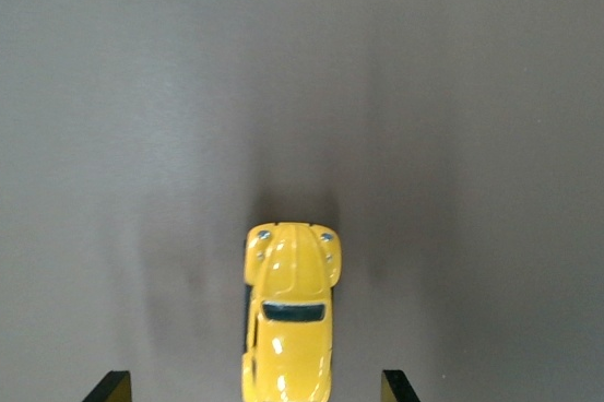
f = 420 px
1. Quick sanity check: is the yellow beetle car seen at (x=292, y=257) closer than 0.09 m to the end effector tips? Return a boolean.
true
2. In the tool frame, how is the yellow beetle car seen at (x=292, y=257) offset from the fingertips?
0.014 m to the right, 0.041 m up and 0.037 m forward
